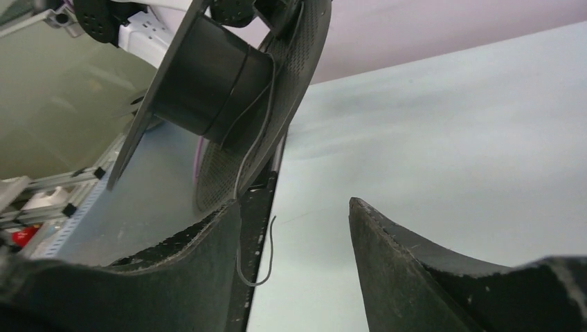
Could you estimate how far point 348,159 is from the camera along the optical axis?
53.5cm

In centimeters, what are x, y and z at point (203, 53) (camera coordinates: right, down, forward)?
(-5.8, -7.2, 18.8)

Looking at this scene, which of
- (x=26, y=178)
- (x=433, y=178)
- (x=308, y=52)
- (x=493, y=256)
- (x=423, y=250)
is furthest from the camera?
(x=26, y=178)

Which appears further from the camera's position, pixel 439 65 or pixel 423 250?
pixel 439 65

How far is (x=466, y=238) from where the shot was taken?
1.204 feet

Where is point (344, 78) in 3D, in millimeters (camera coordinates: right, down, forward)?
(121, -223, 747)

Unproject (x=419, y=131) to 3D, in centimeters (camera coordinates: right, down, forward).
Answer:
(22.0, -6.5, 53.1)

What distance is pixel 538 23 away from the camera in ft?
2.193

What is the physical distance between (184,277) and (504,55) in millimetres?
749

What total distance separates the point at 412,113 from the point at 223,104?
0.463 metres

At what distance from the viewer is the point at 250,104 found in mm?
204

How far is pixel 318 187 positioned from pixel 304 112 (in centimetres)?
24.7

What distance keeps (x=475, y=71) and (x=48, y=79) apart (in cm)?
169.2

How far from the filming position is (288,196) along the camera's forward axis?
51.9 centimetres

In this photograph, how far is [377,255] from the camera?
3.75 inches

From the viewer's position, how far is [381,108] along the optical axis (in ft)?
1.997

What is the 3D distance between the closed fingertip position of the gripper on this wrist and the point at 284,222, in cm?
33.7

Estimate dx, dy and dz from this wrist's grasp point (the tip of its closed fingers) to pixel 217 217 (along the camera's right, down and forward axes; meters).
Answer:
(-0.028, 0.001, -0.040)

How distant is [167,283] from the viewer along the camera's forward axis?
0.061 metres

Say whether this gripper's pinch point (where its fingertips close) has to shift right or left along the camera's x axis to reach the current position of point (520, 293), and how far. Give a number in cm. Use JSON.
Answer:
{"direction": "right", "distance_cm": 3.1}

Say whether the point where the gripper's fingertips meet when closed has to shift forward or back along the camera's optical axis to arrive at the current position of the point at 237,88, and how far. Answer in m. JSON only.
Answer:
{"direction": "forward", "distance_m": 0.050}

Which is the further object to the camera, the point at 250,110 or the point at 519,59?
the point at 519,59

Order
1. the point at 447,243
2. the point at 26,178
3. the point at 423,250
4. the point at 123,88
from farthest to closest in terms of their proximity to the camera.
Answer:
the point at 123,88 → the point at 26,178 → the point at 447,243 → the point at 423,250

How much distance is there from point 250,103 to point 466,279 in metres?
0.179

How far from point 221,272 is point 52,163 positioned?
1.871m

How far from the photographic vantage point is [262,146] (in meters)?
0.168
